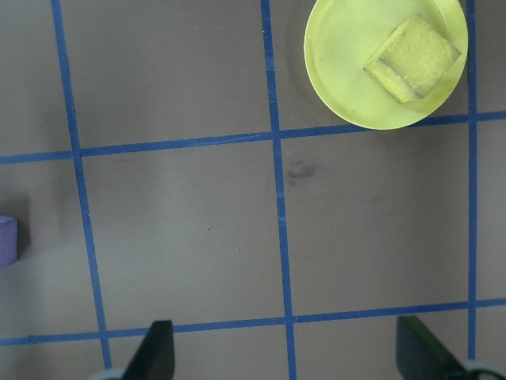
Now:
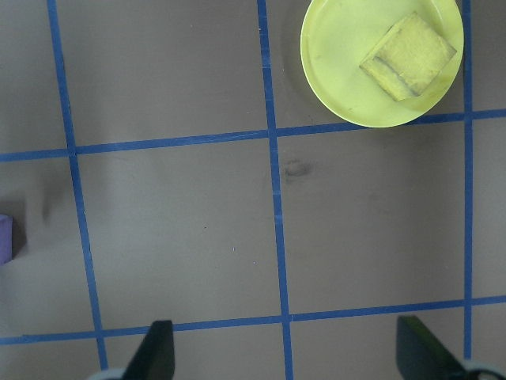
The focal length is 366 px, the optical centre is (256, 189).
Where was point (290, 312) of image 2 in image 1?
[294, 313]
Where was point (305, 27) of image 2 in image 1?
[309, 29]
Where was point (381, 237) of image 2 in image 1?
[385, 238]
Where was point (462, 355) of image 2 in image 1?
[466, 356]
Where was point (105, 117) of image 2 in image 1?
[109, 119]
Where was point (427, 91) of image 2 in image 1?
[431, 93]
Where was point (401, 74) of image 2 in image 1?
[405, 76]
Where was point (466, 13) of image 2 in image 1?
[471, 14]
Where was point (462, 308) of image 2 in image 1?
[466, 310]
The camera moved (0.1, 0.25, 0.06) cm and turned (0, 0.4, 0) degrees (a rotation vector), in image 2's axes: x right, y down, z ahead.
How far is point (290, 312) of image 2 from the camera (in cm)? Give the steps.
In image 1: (294, 313)
Lens distortion: small
Without the rotation = (294, 313) rotated by (0, -0.4, 0) degrees = (291, 313)
Shift in x = 291 - 290 = 1 px, too small to triangulate
Depth by eye ~ 47.1 cm
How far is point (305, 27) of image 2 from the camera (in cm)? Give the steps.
In image 1: (309, 29)
Lens distortion: small
Without the rotation = (309, 29) rotated by (0, -0.4, 0) degrees = (306, 29)
Shift in y = 29 - 27 = 2 px, too small to triangulate
Depth by eye ~ 40.8 cm
